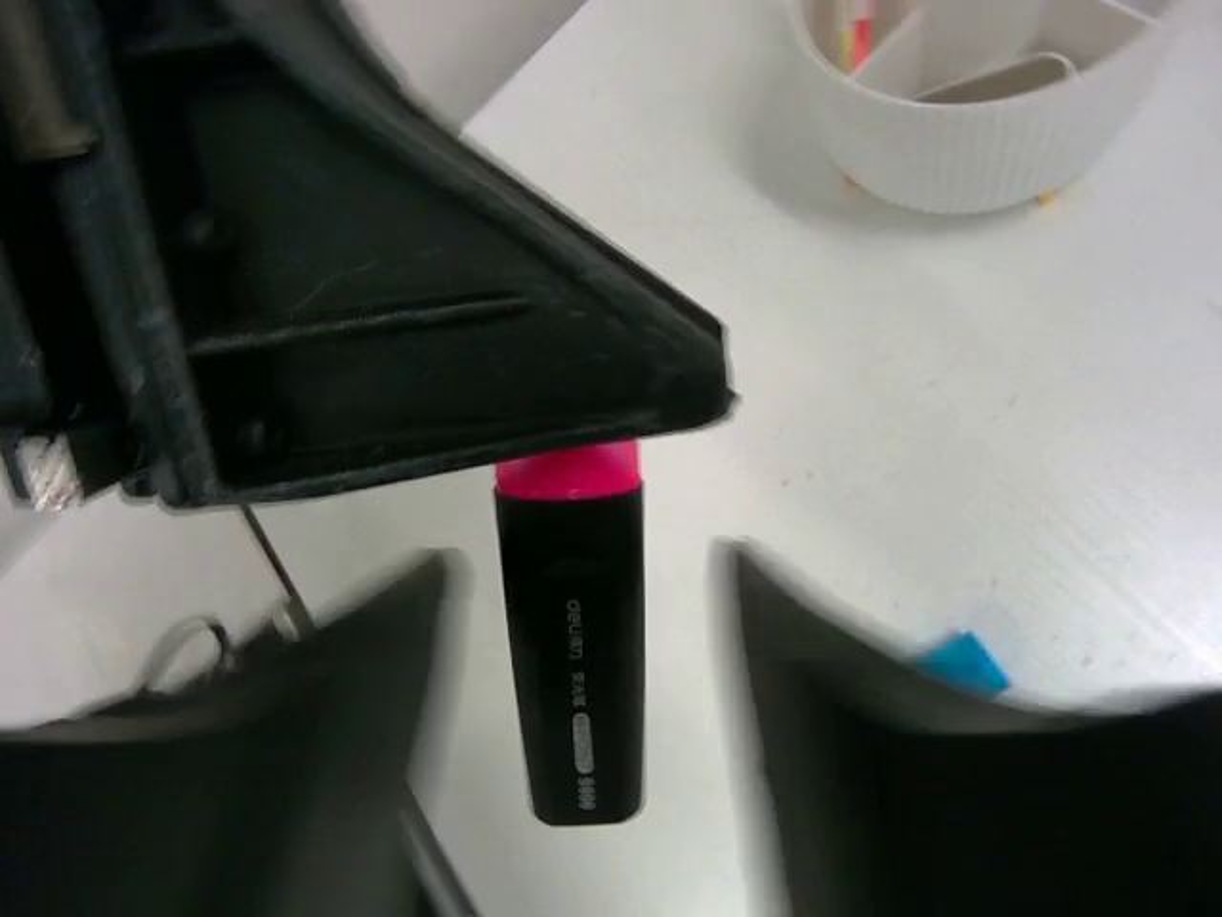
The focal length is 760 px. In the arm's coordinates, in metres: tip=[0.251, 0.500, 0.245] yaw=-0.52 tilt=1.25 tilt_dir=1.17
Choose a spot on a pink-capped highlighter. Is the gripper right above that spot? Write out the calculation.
Pink-capped highlighter: pixel (569, 520)
Spot straight below the gripper: (588, 561)
Gap right in the picture ≈ 0.005 m (measured in the arm's xy plane; from this camera angle, the point appears left of the landing spot)
Gap up in the picture ≈ 0.002 m
Picture right, in the arm's axes = (cos(yaw), sin(yaw)) = (cos(-0.52), sin(-0.52)) = (0.868, -0.497)
Picture up, in the arm's axes = (-sin(yaw), cos(yaw)) = (0.497, 0.868)
Move = gap right × picture right + gap up × picture up = 0.005 × (0.868, -0.497) + 0.002 × (0.497, 0.868) = (0.005, -0.001) m
Target = tip + move = (0.251, 0.500) + (0.005, -0.001) = (0.256, 0.499) m
Distance to move = √(0.005² + (-0.001)²) = 0.005 m
Lined up (within 0.02 m)? 0.005 < 0.02, so yes
